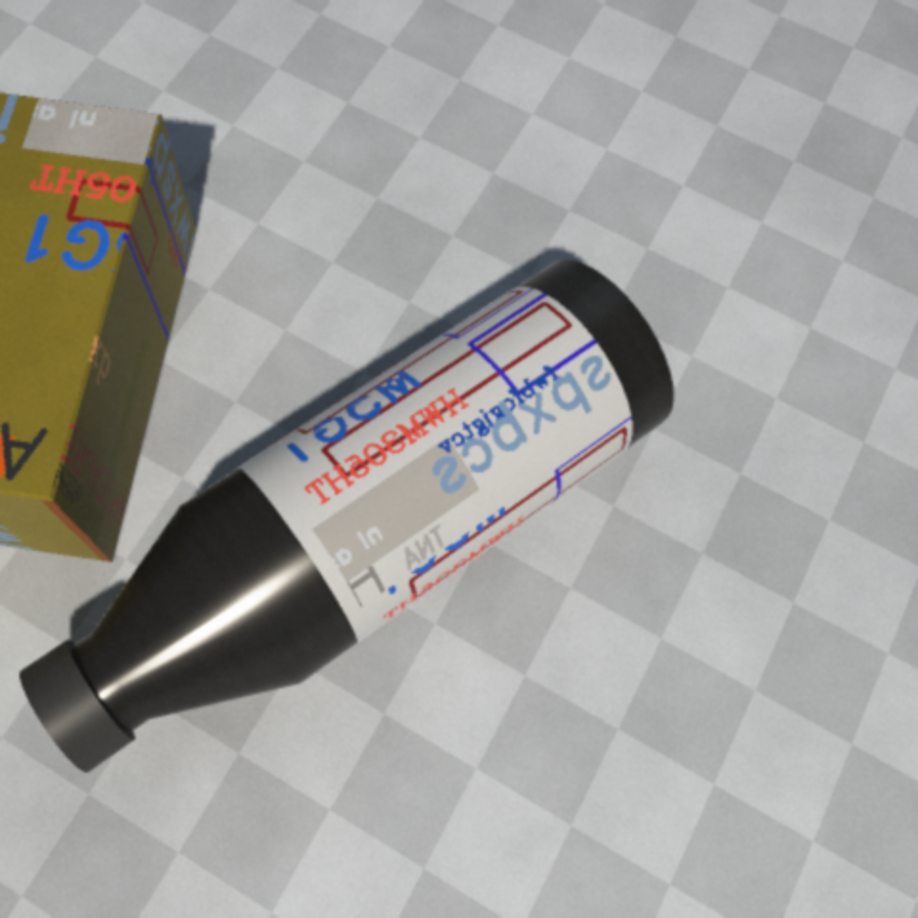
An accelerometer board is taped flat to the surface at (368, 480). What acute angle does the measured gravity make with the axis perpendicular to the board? around 4°
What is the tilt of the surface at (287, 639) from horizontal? around 48°
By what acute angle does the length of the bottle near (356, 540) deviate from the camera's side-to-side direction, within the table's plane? around 37°
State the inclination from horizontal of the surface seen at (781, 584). around 0°
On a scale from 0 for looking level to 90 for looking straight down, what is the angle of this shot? around 69°
